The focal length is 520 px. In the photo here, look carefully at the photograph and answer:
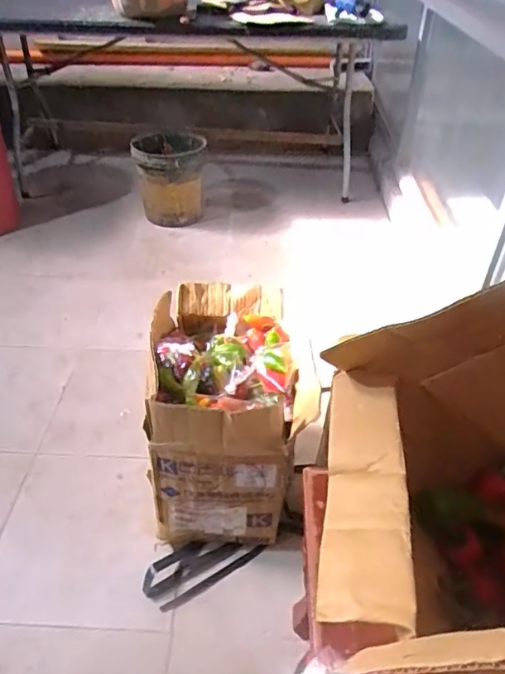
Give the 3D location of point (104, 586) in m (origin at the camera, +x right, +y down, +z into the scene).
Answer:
(-0.303, 0.511, 1.069)

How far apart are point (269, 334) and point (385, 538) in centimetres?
76.2

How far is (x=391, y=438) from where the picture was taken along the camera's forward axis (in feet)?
1.58

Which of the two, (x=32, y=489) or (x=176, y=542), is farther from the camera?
(x=32, y=489)

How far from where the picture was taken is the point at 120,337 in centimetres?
175.9

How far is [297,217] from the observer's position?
7.846ft

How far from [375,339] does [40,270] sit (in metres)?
1.89

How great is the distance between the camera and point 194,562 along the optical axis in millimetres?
1107

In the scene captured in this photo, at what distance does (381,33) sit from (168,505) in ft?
7.46

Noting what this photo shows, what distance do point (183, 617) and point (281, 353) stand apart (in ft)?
1.84

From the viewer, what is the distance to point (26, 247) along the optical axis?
2178mm

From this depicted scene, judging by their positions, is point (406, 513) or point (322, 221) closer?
point (406, 513)

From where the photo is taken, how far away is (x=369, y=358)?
52.4 centimetres

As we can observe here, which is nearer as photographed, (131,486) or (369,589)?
(369,589)

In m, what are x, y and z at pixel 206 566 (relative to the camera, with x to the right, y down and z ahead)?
(-0.097, 0.484, 1.101)

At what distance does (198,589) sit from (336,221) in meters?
1.73

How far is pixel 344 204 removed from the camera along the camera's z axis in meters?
2.50

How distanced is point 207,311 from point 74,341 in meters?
0.74

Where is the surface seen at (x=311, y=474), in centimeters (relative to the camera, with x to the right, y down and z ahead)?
(8.7, 20.2, 77.0)

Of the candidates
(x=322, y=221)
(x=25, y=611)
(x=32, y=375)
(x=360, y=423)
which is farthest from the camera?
(x=322, y=221)

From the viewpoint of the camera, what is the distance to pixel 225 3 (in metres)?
2.44

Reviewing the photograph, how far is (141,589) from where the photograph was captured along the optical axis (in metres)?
1.06

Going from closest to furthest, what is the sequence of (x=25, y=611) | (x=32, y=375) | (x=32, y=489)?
(x=25, y=611)
(x=32, y=489)
(x=32, y=375)
